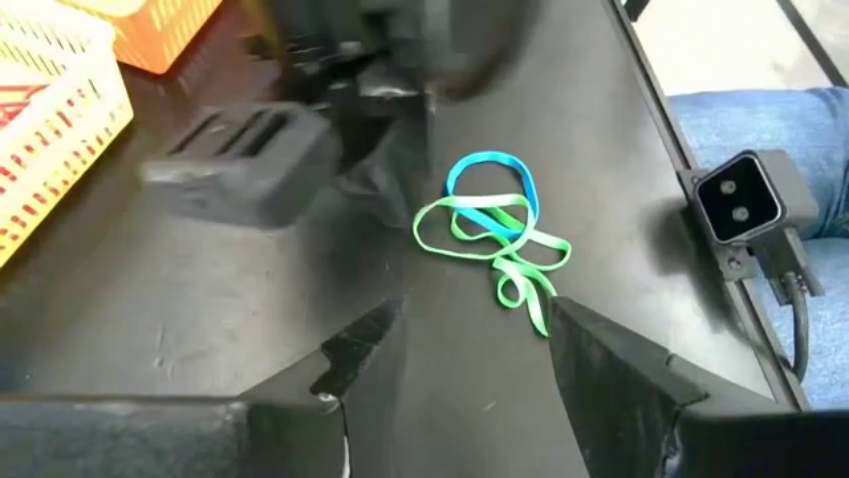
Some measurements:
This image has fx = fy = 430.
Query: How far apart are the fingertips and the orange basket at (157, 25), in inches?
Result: about 9.9 in
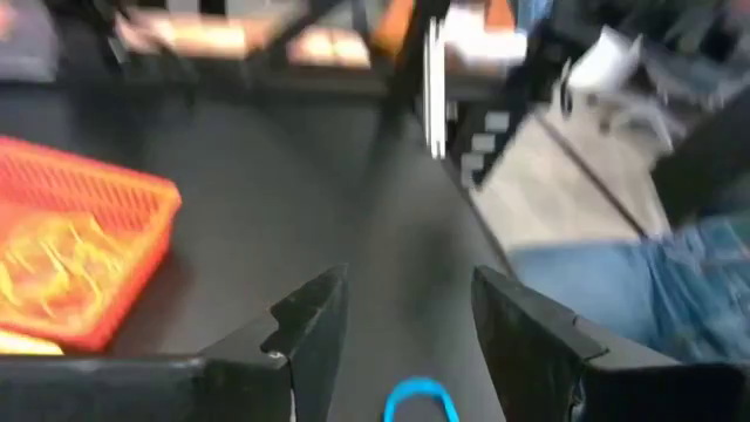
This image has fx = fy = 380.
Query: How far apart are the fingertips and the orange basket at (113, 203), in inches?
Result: about 10.8 in
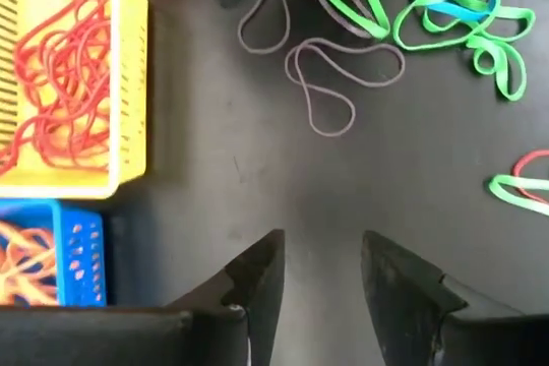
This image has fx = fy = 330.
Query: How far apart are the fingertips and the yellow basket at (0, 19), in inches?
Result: about 10.5 in
